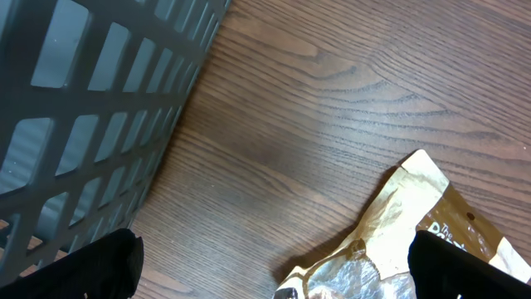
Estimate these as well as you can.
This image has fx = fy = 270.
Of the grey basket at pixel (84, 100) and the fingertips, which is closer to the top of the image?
the grey basket at pixel (84, 100)

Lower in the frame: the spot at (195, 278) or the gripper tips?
the spot at (195, 278)

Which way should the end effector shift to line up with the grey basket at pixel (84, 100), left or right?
left

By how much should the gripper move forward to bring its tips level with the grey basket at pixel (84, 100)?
0.024 m

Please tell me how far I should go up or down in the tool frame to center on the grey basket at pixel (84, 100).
0.046 m up

